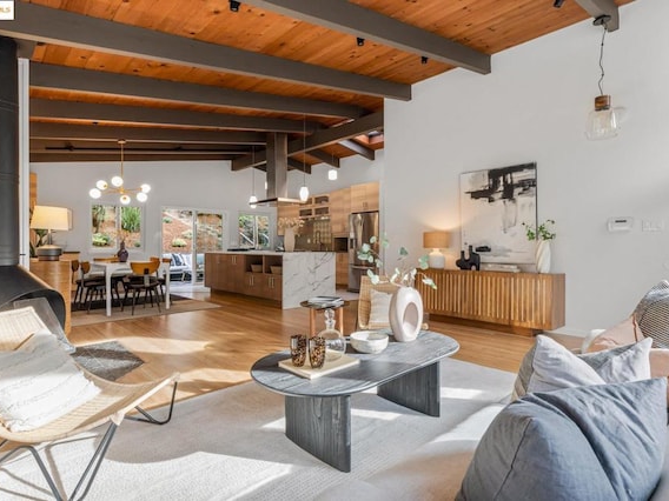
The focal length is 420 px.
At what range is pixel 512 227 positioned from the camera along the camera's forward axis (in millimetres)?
5034

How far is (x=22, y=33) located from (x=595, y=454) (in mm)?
4557

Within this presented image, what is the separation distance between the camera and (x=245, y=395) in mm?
2895

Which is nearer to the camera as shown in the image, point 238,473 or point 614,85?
point 238,473

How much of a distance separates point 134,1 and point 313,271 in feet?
15.3

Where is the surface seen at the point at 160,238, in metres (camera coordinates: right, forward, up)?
(-4.07, 9.74, 0.29)

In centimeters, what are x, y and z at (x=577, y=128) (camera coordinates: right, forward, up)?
(262, 451, 131)

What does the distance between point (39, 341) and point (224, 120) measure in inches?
212

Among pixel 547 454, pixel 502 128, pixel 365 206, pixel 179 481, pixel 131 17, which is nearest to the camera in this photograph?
pixel 547 454

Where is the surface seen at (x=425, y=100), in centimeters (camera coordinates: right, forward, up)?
(129, 591, 212)

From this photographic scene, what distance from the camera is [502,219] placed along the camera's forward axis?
512 centimetres

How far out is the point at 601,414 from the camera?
835 mm

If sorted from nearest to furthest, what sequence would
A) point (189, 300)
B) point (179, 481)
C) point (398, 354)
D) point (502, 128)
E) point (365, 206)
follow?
point (179, 481), point (398, 354), point (502, 128), point (189, 300), point (365, 206)

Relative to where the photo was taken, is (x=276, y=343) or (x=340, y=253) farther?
(x=340, y=253)

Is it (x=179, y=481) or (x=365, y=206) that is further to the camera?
(x=365, y=206)

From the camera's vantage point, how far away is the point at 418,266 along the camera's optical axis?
6011 mm

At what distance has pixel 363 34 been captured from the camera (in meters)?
3.87

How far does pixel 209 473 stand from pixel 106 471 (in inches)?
19.2

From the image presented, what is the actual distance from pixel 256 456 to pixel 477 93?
195 inches

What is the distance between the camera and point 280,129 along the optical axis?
292 inches

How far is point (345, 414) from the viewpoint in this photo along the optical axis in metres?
1.97

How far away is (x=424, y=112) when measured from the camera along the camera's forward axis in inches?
234

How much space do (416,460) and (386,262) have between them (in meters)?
5.40
